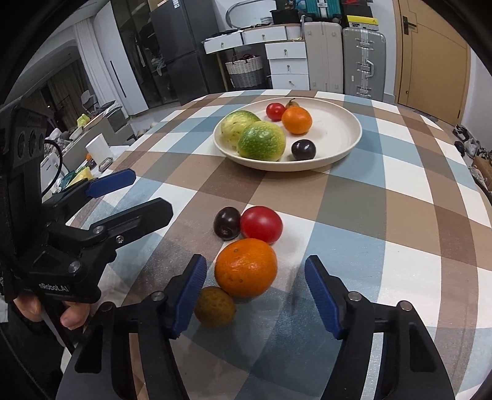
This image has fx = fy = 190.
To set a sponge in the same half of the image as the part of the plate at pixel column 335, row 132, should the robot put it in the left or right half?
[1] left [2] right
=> 2
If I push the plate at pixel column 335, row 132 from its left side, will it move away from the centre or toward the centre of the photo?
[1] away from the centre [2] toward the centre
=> 1
